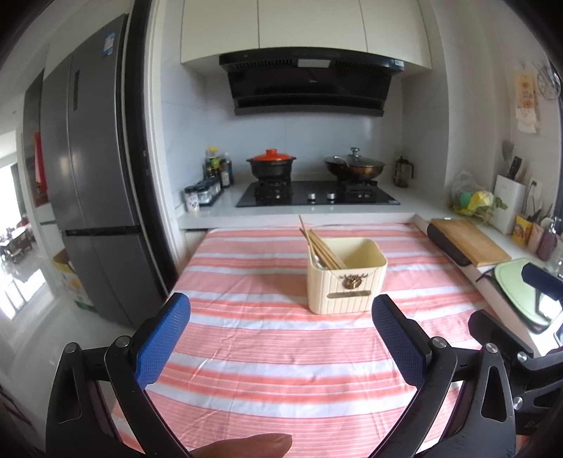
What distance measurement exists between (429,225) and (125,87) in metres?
1.30

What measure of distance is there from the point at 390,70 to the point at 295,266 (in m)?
1.05

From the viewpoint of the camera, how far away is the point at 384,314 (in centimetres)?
9.2

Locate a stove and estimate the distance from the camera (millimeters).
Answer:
[316,194], 1031 millimeters

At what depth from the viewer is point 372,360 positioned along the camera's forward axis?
328 mm

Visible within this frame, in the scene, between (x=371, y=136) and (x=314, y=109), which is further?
(x=371, y=136)

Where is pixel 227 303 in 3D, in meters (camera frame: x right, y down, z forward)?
(-0.125, 0.167, 0.488)

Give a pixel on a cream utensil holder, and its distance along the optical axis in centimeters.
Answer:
(347, 280), 40.3 centimeters

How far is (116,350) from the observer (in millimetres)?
58

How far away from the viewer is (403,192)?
42.31 inches

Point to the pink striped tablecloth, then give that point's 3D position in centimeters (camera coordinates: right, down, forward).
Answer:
(267, 338), at (-2.5, 21.1, 40.0)

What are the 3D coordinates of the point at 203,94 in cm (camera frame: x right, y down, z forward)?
(-45.3, -82.0, 104.3)

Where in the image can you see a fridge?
(91, 197)

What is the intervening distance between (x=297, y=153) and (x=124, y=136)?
0.97 m

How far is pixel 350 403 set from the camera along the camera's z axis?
25.8 cm

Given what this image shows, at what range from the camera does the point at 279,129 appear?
121.3cm

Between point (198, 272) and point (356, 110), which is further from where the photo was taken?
point (356, 110)

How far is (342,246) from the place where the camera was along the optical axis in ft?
1.68

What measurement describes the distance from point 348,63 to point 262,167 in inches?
27.14

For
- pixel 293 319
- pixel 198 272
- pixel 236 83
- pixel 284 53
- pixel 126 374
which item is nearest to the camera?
pixel 126 374

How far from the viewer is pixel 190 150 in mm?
971
